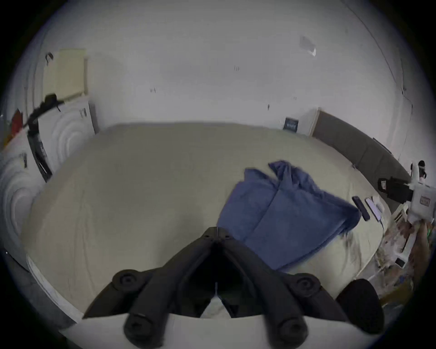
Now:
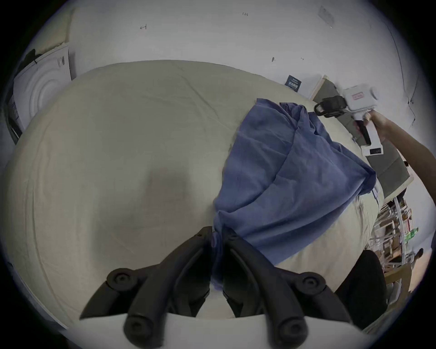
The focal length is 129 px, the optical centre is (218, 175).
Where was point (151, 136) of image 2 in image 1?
[170, 217]
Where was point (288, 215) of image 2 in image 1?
hidden
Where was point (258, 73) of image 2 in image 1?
[257, 123]
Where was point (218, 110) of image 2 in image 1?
[213, 190]
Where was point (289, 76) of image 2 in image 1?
[286, 119]
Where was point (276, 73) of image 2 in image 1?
[274, 119]
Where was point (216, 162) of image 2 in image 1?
hidden
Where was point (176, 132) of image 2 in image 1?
[185, 214]
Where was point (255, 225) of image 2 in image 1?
hidden
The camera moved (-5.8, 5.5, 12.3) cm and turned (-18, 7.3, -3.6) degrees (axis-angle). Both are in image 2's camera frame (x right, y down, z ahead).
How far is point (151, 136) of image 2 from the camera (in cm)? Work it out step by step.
Match in image 1: (170, 217)
Lens distortion: too large to triangulate
Depth ~ 15.7 cm
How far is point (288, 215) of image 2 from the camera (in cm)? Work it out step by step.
Match in image 1: hidden, so can't triangulate
Depth ~ 13.5 cm
